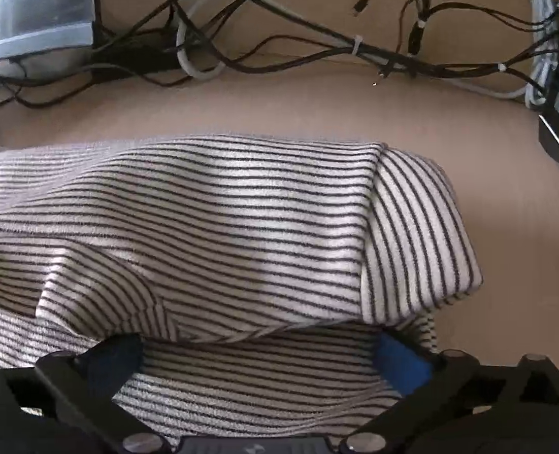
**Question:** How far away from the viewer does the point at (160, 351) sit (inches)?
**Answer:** around 5 in

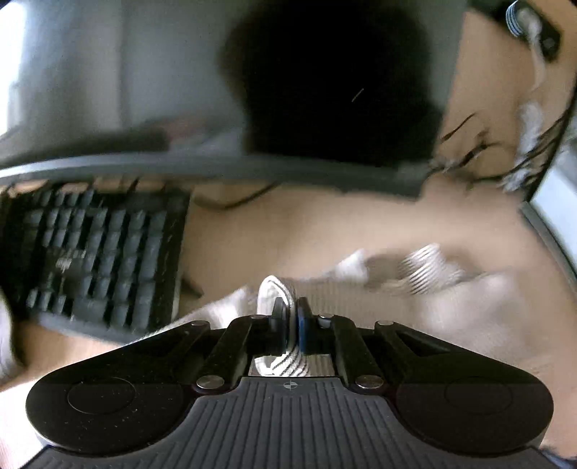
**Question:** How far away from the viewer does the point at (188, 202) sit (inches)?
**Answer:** around 8 in

